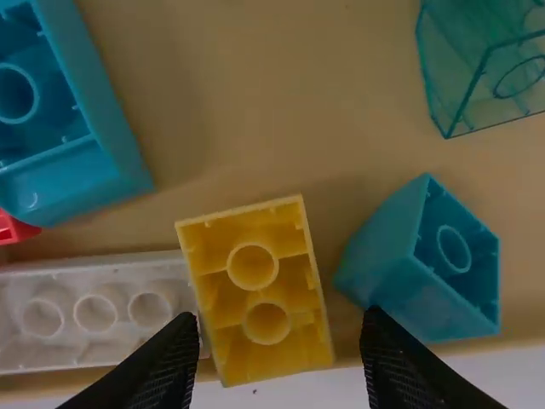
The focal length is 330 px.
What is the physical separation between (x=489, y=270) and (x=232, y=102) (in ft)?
0.29

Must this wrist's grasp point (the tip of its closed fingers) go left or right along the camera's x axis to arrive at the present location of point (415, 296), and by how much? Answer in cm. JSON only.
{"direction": "right", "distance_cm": 3.4}

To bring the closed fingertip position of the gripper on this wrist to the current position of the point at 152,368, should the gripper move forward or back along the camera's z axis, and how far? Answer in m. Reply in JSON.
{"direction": "back", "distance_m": 0.032}

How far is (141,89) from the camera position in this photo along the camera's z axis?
0.321 feet

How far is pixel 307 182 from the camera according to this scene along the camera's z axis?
104 mm

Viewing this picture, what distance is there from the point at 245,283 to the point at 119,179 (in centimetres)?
4.2

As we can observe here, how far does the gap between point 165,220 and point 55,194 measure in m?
0.03

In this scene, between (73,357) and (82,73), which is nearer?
(82,73)

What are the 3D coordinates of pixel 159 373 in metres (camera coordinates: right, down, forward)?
(-0.024, 0.033, 0.066)

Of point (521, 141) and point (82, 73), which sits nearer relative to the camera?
point (82, 73)

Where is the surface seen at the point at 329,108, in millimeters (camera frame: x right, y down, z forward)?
(15, -30, 100)

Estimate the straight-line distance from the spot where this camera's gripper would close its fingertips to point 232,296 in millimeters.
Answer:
17

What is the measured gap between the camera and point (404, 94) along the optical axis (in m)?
0.10

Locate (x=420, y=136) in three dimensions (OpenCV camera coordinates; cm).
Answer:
(4.3, -2.2, 10.2)

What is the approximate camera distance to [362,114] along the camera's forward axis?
0.329 feet

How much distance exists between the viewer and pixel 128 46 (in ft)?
0.31

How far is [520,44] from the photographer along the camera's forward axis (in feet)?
0.25

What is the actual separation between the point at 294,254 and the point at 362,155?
39 mm

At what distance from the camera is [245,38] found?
3.77 inches

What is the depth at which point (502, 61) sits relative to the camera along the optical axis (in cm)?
7.8

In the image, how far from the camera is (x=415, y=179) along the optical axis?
0.334 feet

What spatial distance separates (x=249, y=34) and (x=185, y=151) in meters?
0.04

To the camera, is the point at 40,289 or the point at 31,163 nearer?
the point at 31,163

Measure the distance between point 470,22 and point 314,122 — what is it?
0.148 feet

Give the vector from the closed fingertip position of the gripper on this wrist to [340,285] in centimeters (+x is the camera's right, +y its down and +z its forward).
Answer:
(1.7, -1.2, 0.1)
